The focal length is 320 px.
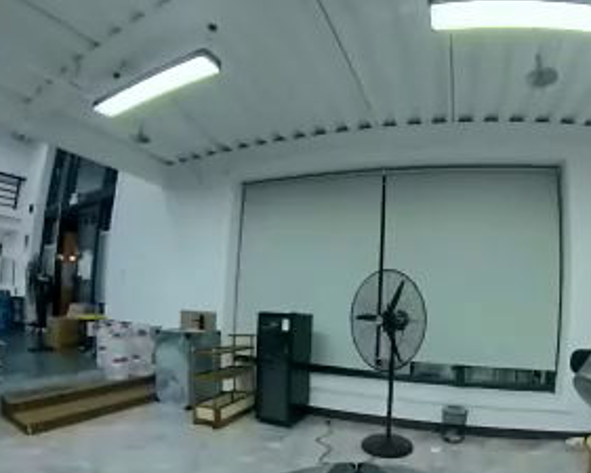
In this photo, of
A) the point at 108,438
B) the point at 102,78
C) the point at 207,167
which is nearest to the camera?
the point at 108,438

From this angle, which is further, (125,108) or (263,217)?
(263,217)

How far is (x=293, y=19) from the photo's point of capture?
2007 mm

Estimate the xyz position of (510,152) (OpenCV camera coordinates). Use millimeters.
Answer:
(1966, -884, 2610)

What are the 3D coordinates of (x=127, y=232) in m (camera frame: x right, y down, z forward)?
(-2.633, -0.134, 4.906)

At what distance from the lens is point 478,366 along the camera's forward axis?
250.5 centimetres

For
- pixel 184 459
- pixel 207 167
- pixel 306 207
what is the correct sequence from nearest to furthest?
pixel 184 459, pixel 306 207, pixel 207 167

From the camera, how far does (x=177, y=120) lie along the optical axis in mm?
3402

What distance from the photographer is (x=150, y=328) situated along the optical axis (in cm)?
388.0

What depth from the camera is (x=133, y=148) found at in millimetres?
4022

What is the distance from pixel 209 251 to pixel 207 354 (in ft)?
4.380

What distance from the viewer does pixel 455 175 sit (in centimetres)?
303.5

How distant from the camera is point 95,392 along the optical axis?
294.4 cm

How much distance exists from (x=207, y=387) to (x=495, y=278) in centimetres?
321.7

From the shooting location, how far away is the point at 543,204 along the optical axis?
2.562m

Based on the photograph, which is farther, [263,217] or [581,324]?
[263,217]

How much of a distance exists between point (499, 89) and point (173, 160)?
3.928 m

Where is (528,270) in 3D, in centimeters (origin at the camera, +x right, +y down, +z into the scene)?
(218.1, 23.7, 249.4)

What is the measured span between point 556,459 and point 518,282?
1.628 m

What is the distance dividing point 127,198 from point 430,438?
5.351 meters

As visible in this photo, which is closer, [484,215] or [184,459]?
[184,459]

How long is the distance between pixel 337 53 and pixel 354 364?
2813 mm

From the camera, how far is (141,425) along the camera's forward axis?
8.278 ft
